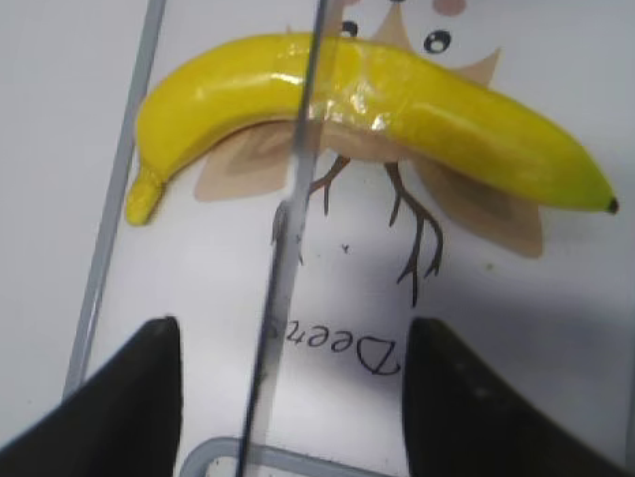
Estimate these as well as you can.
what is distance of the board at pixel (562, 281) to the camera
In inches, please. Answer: 9.6 in
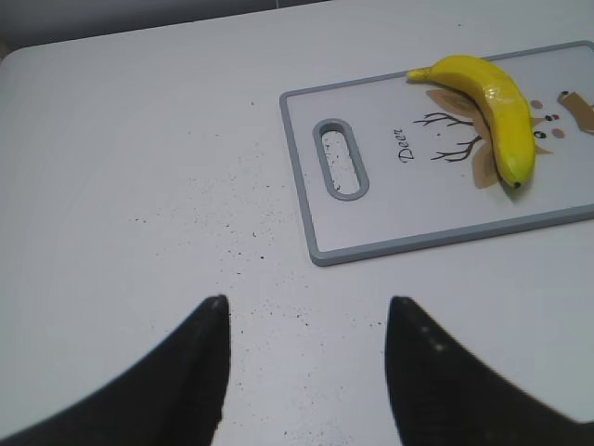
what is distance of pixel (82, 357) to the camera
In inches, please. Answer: 13.4 in
